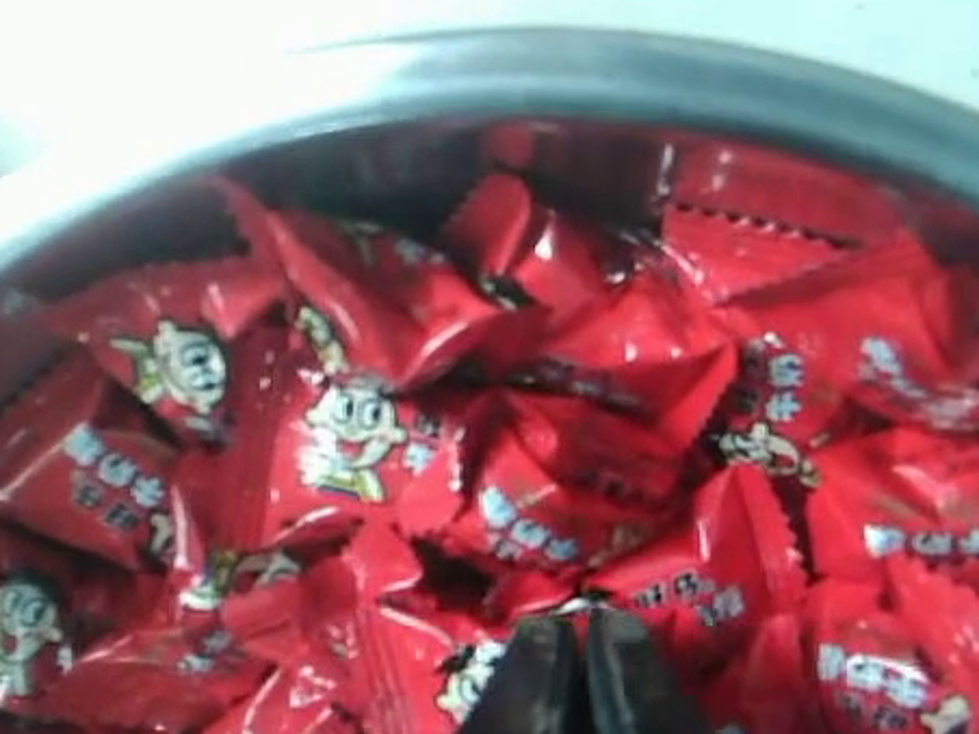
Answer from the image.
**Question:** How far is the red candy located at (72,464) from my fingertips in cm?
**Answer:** about 7.2 centimeters

